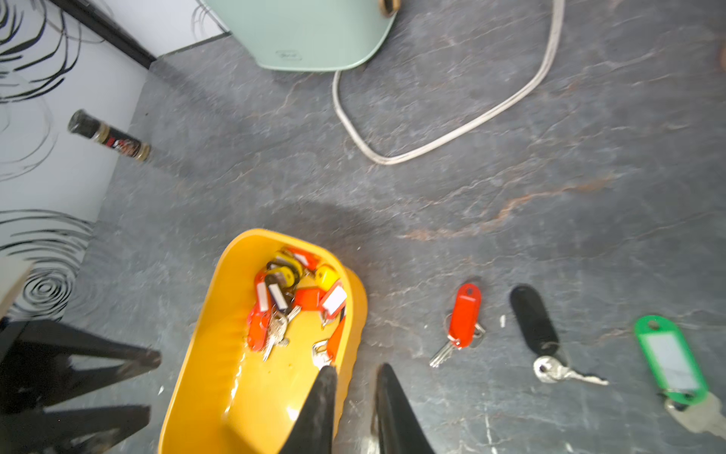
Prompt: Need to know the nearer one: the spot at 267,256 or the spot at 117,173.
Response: the spot at 267,256

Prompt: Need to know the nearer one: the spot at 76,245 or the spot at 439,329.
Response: the spot at 439,329

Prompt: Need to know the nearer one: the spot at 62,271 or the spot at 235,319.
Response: the spot at 235,319

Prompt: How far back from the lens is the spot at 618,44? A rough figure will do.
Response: about 9 inches

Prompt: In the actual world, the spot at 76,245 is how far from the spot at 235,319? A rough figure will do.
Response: about 21 inches

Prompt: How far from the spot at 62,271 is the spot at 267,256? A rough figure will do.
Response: about 23 inches

